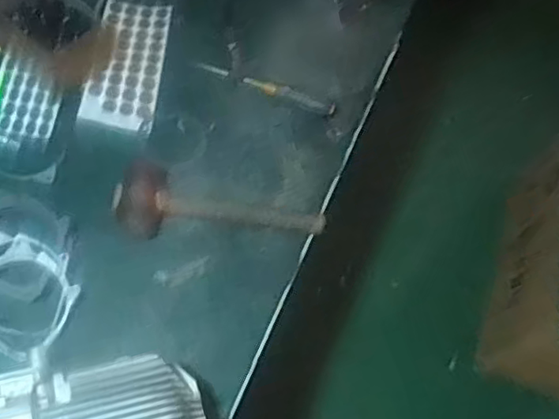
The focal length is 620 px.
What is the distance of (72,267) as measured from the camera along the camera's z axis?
2.446ft

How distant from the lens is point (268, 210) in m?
0.85

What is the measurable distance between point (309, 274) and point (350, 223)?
0.17m

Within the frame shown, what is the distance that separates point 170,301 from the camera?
77.9 centimetres

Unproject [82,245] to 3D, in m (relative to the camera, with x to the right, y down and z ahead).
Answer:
(-0.249, 0.045, 0.762)

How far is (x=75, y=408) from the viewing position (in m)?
0.59

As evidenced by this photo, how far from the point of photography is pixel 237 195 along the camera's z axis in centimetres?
85.6

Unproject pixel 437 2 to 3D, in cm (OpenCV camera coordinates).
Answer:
(52.4, -69.5, 211.4)

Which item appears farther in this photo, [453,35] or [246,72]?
[453,35]

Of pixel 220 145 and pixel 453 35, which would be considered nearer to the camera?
pixel 220 145

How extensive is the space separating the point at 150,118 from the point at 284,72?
0.23m

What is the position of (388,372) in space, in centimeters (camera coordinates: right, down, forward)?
(26.8, 40.5, 156.9)

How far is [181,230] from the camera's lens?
2.691ft

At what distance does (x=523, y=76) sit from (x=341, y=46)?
1390mm

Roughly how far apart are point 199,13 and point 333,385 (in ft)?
3.14

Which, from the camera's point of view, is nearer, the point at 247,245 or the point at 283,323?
the point at 247,245

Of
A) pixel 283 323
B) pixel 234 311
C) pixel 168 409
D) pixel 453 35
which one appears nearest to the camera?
pixel 168 409

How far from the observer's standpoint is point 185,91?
0.92 meters

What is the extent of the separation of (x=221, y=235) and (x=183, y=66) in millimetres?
283

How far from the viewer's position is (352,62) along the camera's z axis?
1019 mm

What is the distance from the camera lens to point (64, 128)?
0.86 metres

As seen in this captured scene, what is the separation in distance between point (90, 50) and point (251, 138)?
290 millimetres

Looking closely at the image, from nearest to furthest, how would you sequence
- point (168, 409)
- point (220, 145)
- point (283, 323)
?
point (168, 409)
point (220, 145)
point (283, 323)
